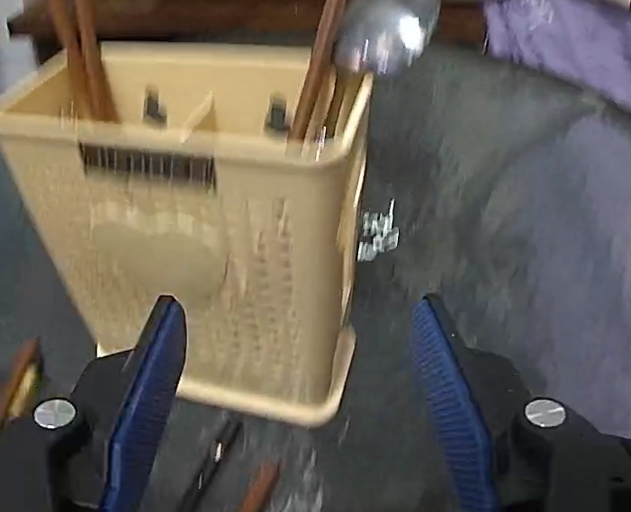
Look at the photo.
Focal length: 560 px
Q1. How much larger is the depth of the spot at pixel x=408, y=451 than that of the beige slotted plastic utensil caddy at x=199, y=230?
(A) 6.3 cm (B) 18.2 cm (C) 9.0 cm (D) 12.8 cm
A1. A

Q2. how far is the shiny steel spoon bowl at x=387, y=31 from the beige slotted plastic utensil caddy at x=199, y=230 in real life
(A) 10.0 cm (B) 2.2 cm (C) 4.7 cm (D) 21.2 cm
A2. A

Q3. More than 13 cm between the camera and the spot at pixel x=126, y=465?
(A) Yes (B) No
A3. B

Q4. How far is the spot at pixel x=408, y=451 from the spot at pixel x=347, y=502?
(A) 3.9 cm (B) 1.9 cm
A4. A

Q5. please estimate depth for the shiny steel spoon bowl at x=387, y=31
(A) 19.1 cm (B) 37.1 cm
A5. A

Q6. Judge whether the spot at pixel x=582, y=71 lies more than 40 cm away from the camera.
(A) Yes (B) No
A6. A

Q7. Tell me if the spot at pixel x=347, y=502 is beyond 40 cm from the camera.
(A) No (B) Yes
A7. A

